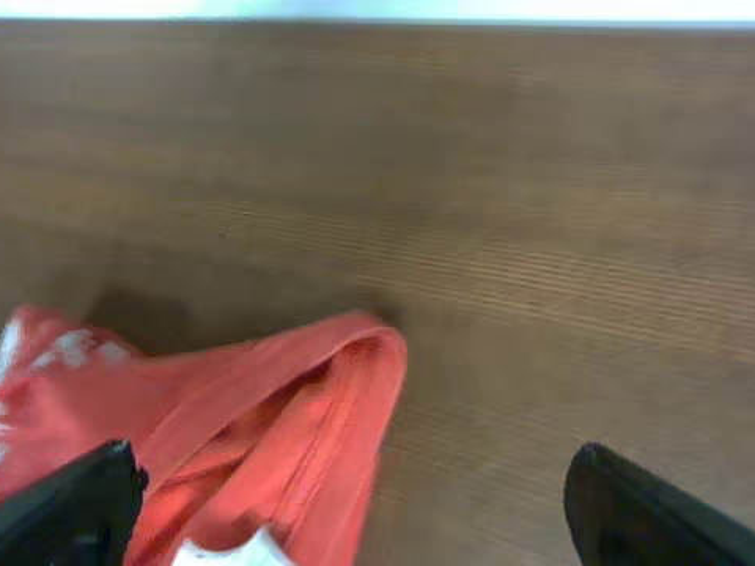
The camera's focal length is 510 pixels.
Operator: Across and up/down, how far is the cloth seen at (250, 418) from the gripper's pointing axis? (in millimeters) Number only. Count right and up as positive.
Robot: -42, -65
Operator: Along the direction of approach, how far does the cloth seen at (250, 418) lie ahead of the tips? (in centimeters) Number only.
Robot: 9.2
